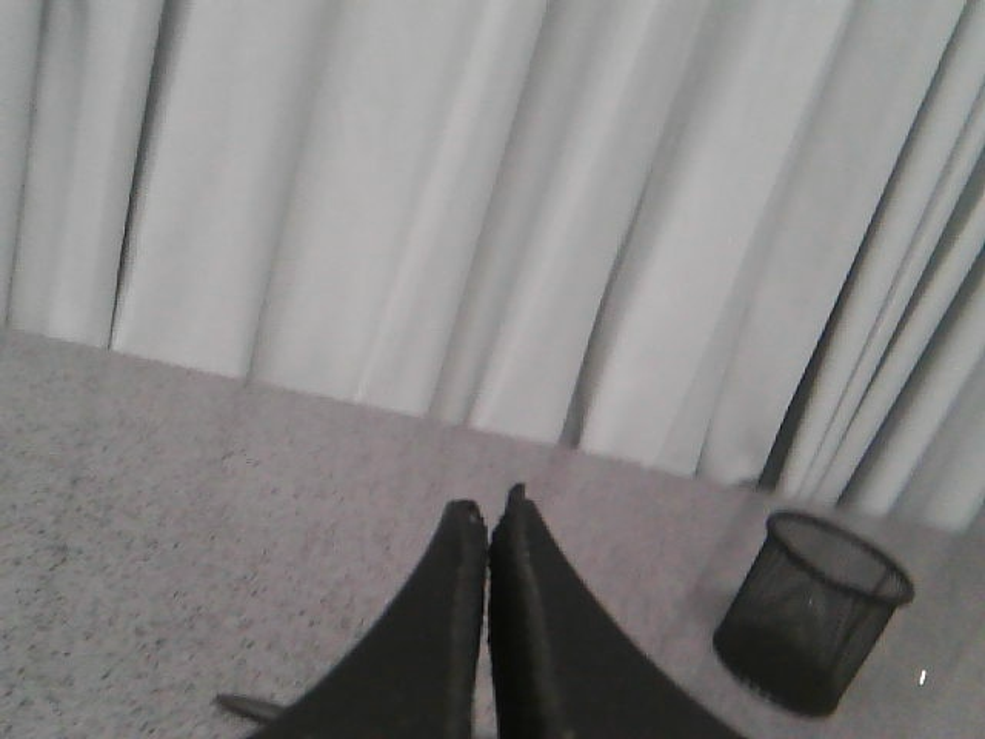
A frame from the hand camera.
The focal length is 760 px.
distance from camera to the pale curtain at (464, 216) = 59.8 cm
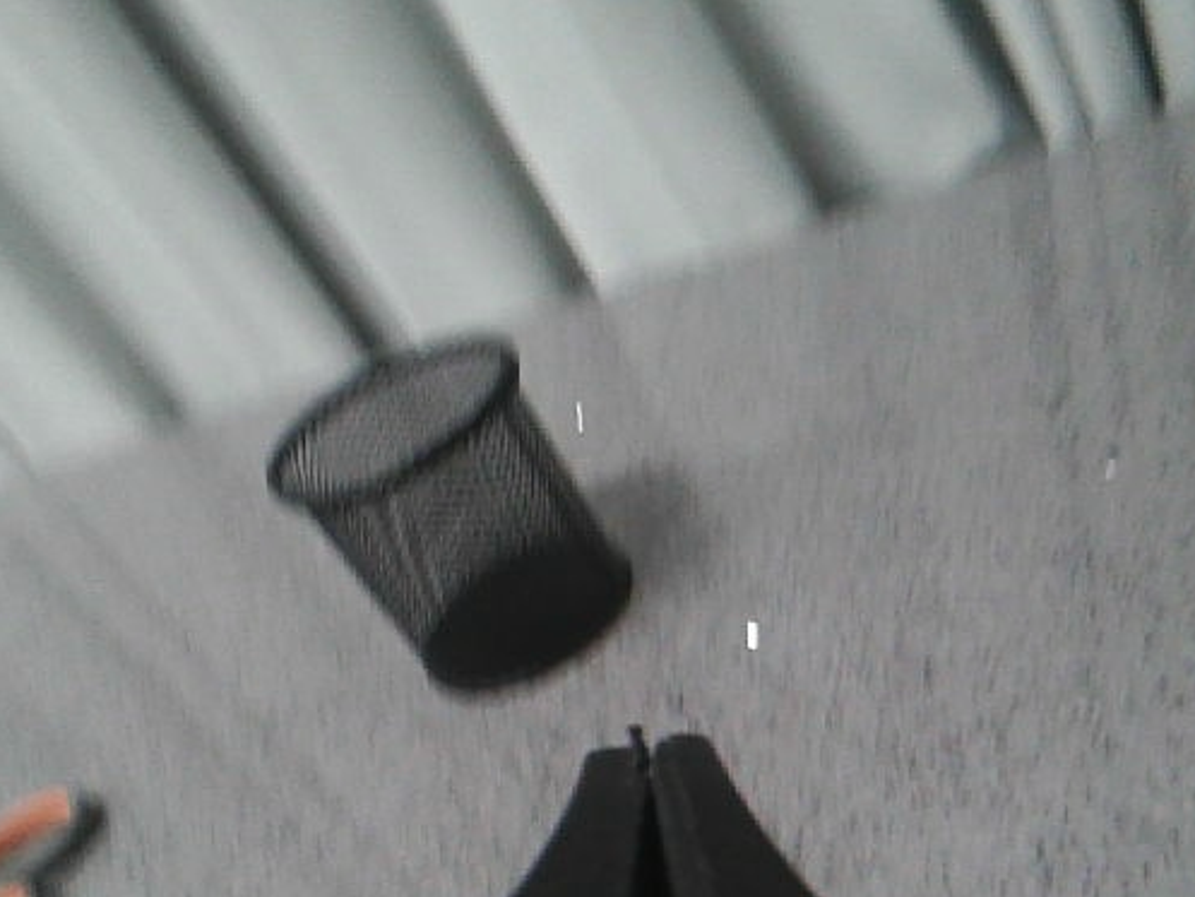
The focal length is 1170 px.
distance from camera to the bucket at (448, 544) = 36.5 cm
